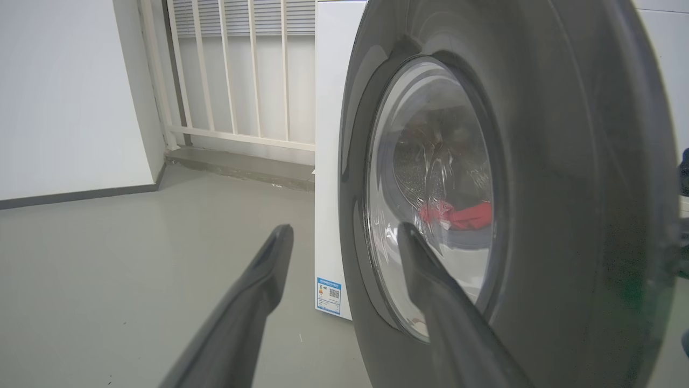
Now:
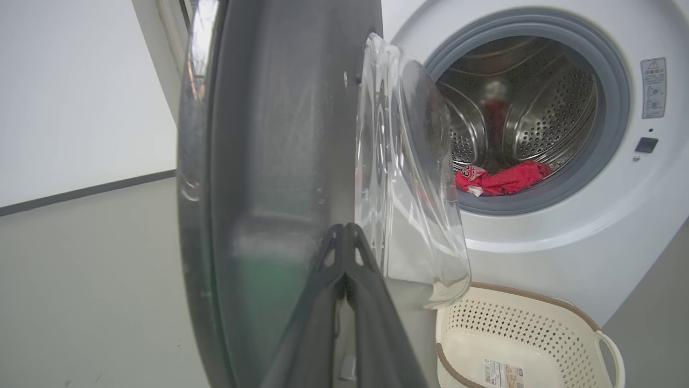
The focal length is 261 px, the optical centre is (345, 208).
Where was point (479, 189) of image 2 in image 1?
[448, 223]
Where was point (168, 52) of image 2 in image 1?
[146, 69]
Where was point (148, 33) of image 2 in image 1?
[128, 48]
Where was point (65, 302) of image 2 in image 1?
out of view
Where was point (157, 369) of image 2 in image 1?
out of view
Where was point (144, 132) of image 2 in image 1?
[106, 145]
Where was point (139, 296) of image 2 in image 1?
[69, 324]
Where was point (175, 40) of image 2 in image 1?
[155, 59]
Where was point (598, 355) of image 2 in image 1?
out of view
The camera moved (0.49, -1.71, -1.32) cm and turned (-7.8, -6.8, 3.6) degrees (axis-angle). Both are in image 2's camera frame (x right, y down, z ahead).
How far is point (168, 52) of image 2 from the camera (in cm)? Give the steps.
Same point in image 1: (146, 69)
Lens distortion: too large to triangulate
Estimated depth ≈ 142.2 cm
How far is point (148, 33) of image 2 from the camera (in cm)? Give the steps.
Same point in image 1: (128, 48)
Lens distortion: too large to triangulate
Estimated depth ≈ 125.4 cm
